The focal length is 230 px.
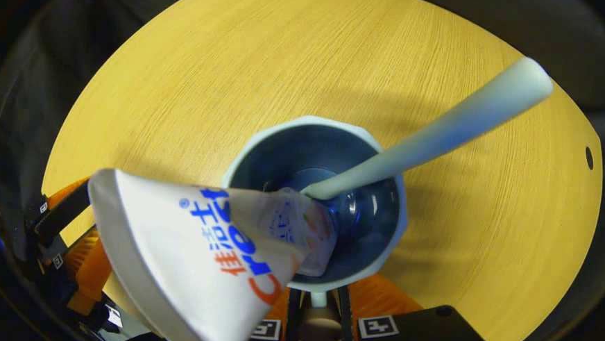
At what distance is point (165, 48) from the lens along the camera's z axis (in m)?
0.239

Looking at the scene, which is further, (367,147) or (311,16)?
(311,16)

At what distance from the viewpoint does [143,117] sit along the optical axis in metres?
0.217

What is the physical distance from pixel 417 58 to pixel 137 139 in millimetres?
355

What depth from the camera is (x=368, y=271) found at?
0.078 meters

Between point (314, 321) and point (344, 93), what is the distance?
208 millimetres

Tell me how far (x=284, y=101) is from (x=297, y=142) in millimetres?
120

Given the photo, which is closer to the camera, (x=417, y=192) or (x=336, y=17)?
(x=417, y=192)

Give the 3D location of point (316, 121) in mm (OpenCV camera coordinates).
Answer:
(6, -22, 86)

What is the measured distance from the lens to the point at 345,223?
0.139 m

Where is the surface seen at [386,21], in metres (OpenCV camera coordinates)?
(0.112, -0.235, 0.228)

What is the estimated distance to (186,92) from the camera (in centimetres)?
22.2

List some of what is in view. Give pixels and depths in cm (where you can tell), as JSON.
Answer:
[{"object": "toothpaste tube", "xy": [199, 249]}, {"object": "toothbrush", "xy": [449, 124]}, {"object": "cup", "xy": [283, 158], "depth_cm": 11.6}]

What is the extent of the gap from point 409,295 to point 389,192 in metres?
0.149

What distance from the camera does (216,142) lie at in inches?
8.00

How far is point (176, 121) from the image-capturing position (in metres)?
0.213

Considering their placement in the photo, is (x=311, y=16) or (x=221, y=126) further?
(x=311, y=16)

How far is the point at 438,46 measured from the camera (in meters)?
0.213
